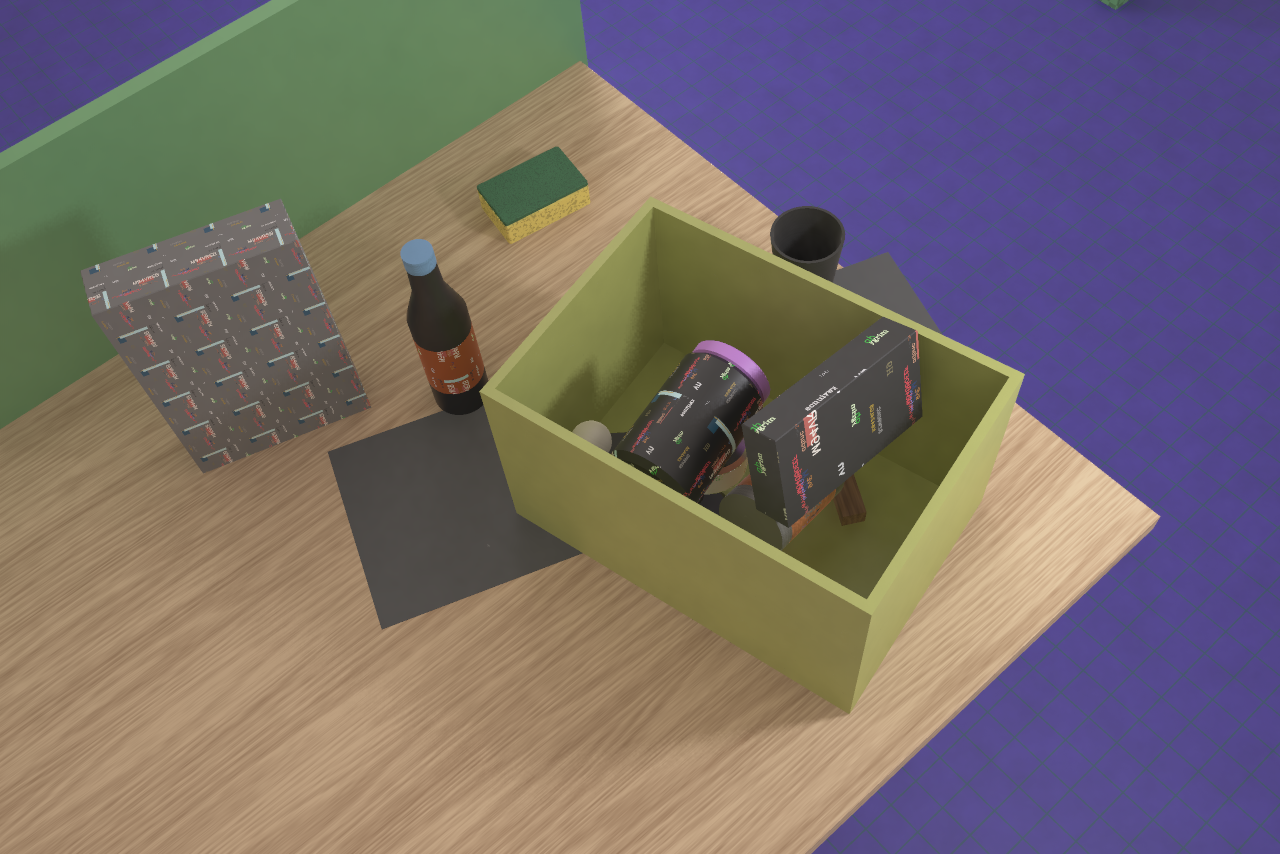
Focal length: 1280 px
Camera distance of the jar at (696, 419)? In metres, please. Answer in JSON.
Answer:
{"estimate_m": 1.09}
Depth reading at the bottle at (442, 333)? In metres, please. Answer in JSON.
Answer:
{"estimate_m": 1.23}
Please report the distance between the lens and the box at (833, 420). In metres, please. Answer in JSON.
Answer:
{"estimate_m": 1.05}
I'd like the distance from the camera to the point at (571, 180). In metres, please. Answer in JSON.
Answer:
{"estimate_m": 1.46}
